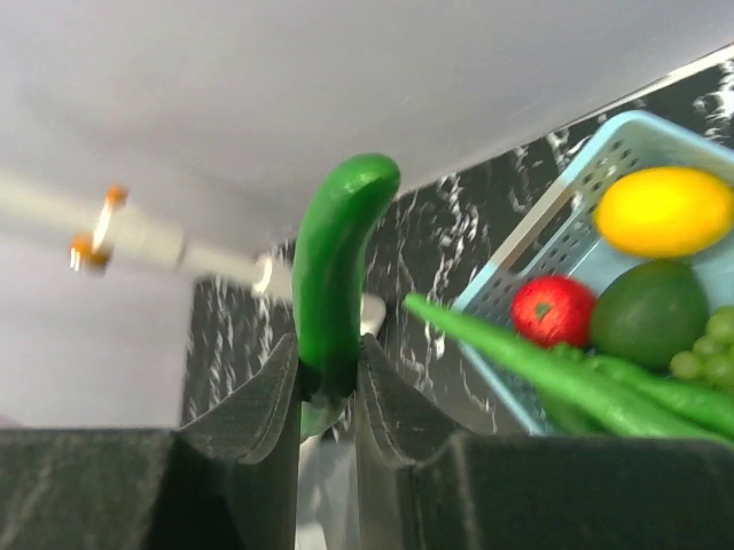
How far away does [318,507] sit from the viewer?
582 mm

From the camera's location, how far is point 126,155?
1.808 feet

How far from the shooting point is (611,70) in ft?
1.423

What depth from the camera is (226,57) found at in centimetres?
41.8

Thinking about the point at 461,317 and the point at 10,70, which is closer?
the point at 461,317

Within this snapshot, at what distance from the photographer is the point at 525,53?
0.417 meters

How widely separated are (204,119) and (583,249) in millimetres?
377

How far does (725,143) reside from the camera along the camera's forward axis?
1.278ft

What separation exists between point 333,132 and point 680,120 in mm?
305

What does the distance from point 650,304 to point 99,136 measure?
537 mm

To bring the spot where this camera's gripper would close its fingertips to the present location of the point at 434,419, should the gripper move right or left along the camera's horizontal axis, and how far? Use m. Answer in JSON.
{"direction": "right", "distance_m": 0.023}

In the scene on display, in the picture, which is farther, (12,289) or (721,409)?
(12,289)

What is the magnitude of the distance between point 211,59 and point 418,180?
27.1 cm

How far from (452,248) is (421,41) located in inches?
8.51

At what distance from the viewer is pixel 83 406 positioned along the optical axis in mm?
794

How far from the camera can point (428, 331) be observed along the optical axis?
0.538m

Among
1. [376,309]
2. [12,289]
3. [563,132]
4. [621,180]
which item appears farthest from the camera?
[12,289]

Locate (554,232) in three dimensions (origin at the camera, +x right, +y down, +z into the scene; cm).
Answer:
(16.5, -3.8, 45.0)

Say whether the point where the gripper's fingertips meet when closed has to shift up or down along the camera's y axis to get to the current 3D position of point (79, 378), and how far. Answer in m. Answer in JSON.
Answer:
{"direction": "down", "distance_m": 0.154}

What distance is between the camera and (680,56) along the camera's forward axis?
0.419 m

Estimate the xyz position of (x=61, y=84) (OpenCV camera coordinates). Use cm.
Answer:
(-28.8, -18.0, 44.8)

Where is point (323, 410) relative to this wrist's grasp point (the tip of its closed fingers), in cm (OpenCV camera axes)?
(0.0, 1.6, -1.7)

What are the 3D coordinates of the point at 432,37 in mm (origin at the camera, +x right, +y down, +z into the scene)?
(52, -190, 401)

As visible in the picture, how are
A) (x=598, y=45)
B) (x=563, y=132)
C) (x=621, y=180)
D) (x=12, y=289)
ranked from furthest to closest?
(x=12, y=289) → (x=563, y=132) → (x=598, y=45) → (x=621, y=180)

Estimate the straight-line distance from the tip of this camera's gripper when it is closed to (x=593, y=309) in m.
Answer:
0.284

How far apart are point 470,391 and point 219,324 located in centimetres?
51.3

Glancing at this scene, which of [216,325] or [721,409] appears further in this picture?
[216,325]
